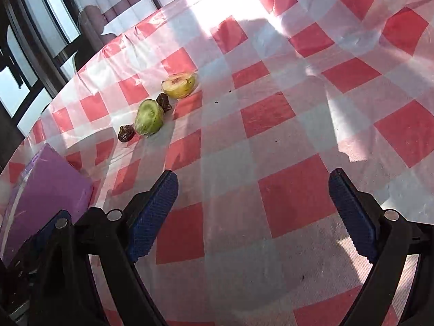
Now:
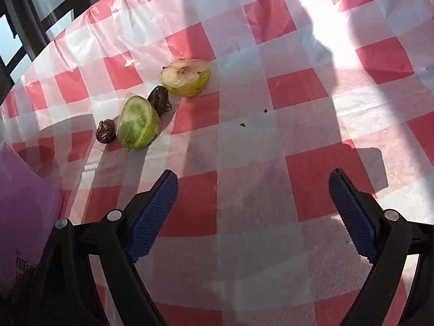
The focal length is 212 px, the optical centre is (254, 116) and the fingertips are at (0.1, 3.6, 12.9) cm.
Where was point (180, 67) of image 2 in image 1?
[174, 79]
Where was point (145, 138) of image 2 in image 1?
[155, 123]
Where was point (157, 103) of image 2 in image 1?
[161, 104]
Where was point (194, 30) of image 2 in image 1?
[179, 52]
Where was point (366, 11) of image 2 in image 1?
[293, 11]
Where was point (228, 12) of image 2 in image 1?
[200, 36]
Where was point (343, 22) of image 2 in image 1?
[278, 23]
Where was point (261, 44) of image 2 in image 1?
[226, 53]
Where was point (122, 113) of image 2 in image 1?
[138, 113]
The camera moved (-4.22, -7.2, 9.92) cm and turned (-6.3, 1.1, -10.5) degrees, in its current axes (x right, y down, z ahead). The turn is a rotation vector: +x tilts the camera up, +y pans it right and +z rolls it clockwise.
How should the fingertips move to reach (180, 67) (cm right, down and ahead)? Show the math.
Match in image 1: (174, 79)
Lens distortion: too large to triangulate
Depth by eye: about 25.0 cm
Right of the camera: about -9.3 cm
Down from the camera: about -6.1 cm
Offset = (right, down, depth) - fingertips = (-9.3, -6.1, 25.0) - (0.1, 3.6, 12.9) = (-9.4, -9.7, 12.1) cm
Between the fingers? no
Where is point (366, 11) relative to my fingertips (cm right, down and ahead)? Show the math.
Match in image 1: (293, 11)
Lens distortion: too large to triangulate
Depth by eye: about 20.9 cm
Right of the camera: about 13.7 cm
Down from the camera: about -12.9 cm
Offset = (right, down, depth) - fingertips = (13.7, -12.9, 20.9) - (0.1, 3.6, 12.9) = (13.6, -16.5, 8.0) cm
Between the fingers? no
